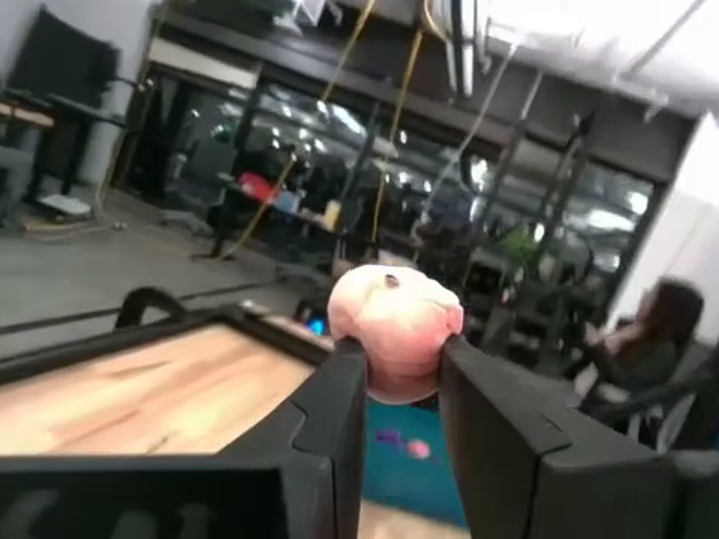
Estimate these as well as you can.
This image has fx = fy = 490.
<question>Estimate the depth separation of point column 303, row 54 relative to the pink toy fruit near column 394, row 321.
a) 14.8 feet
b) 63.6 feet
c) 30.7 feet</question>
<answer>a)</answer>
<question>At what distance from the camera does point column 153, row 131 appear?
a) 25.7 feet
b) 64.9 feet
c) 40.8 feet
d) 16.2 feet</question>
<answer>d)</answer>
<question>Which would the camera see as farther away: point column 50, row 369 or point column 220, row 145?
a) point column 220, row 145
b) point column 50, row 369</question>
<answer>a)</answer>
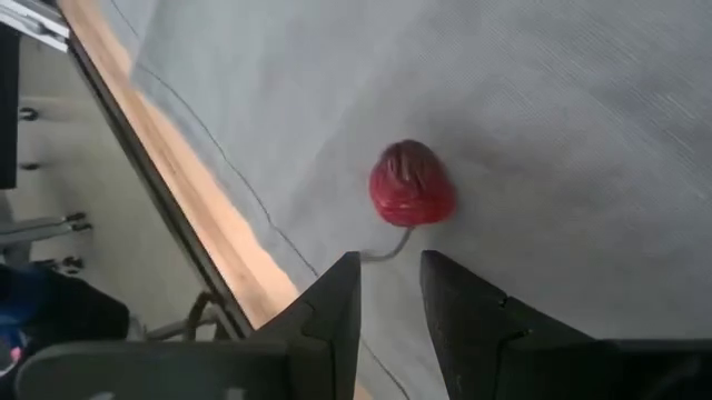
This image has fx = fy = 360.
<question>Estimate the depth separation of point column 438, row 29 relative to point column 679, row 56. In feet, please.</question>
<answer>0.1 feet</answer>
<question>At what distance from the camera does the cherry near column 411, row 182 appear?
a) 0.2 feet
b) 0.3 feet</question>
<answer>b)</answer>
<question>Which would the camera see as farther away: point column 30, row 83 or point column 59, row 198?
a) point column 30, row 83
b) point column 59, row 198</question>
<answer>b)</answer>
